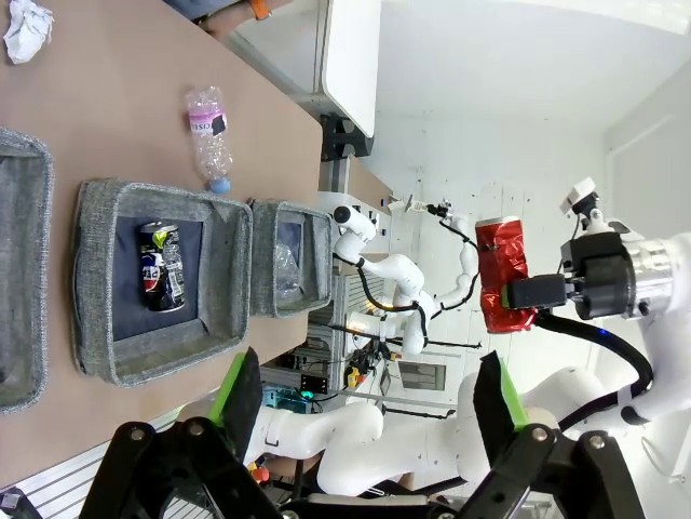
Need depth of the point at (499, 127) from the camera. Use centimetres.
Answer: Looks like 335.7 cm.
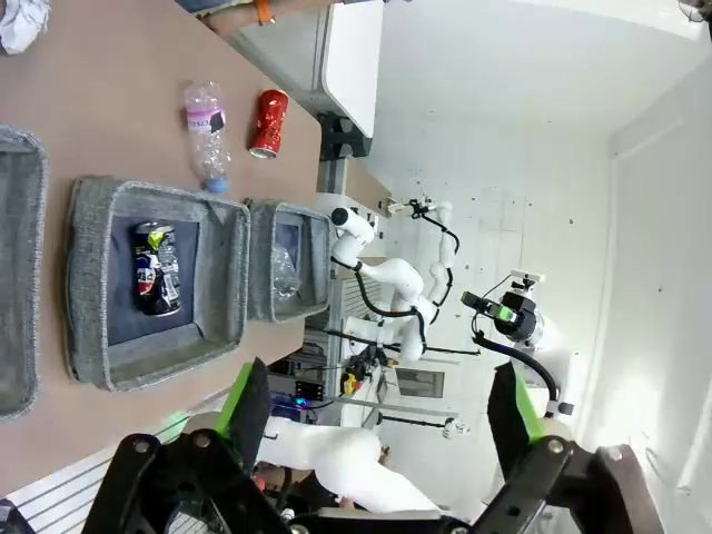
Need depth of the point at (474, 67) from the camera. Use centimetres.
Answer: Looks like 253.1 cm.
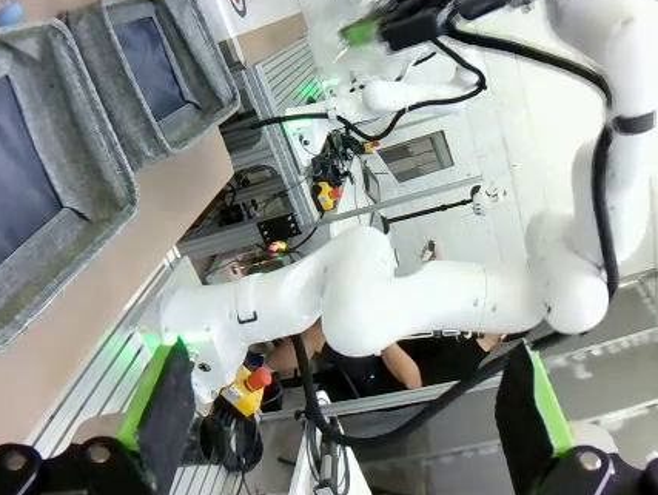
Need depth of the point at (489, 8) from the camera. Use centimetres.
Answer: Looks like 52.1 cm.
